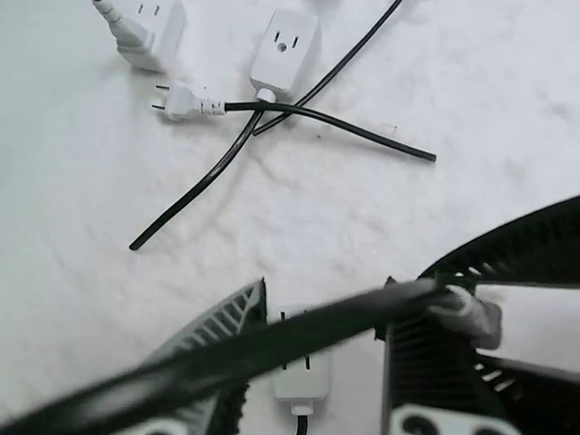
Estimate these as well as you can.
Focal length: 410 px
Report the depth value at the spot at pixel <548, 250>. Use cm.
Close to 7.1 centimetres.

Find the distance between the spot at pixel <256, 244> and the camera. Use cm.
It's about 22.0 centimetres away.

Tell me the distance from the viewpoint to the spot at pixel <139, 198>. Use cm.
Depth: 23.2 centimetres.

